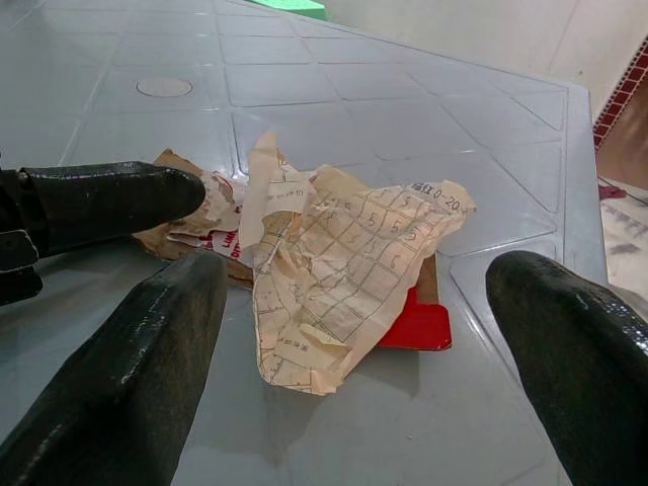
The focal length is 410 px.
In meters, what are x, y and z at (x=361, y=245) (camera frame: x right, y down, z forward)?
(0.018, 0.003, 0.190)

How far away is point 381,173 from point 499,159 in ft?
0.382

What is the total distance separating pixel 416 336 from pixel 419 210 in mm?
62

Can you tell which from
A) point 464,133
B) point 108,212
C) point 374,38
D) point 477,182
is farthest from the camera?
point 374,38

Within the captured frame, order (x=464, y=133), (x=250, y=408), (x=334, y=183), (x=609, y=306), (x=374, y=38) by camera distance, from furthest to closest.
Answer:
(x=374, y=38) → (x=464, y=133) → (x=334, y=183) → (x=250, y=408) → (x=609, y=306)

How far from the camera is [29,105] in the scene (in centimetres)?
30.6

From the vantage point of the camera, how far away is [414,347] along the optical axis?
0.555ft

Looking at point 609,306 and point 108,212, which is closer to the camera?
point 609,306

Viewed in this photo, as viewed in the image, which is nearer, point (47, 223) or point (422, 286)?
point (47, 223)

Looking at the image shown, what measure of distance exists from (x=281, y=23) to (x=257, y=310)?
589 mm

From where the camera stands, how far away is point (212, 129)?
316 millimetres

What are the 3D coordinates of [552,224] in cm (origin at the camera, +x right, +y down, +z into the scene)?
(15.1, -1.0, 27.0)

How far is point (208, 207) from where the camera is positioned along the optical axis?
8.63 inches

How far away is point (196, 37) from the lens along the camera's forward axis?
50.9cm

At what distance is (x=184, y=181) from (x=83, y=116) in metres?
0.165

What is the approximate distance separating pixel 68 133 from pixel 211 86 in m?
0.144

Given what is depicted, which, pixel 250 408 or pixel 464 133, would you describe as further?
pixel 464 133

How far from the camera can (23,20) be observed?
0.467m

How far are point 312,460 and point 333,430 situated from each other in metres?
0.012

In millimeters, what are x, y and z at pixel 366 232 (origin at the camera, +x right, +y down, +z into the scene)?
(20, -3, 195)

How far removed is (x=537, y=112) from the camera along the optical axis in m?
0.444

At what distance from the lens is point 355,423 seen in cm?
14.5

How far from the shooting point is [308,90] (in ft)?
1.345
